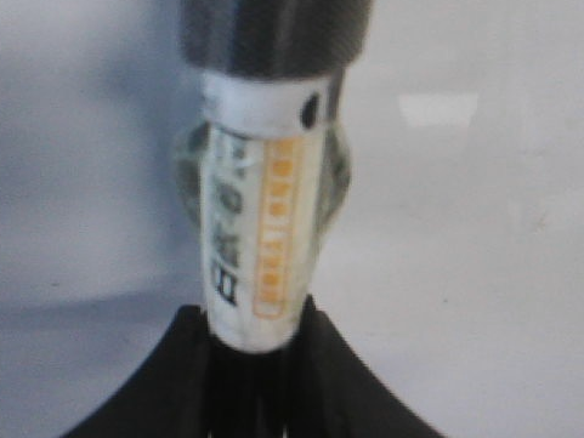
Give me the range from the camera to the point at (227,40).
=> Its depth is about 68 millimeters.
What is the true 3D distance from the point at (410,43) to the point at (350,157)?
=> That's roughly 24 millimeters.
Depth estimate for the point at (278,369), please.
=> The point at (278,369) sits about 105 millimeters away.
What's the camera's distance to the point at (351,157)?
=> Its depth is about 112 millimeters.
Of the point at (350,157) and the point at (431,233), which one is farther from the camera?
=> The point at (431,233) sits farther back.
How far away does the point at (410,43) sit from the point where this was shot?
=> Approximately 96 millimeters.
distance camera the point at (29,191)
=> It's roughly 106 millimeters from the lens.
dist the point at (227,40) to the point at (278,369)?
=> I get 60 millimeters.
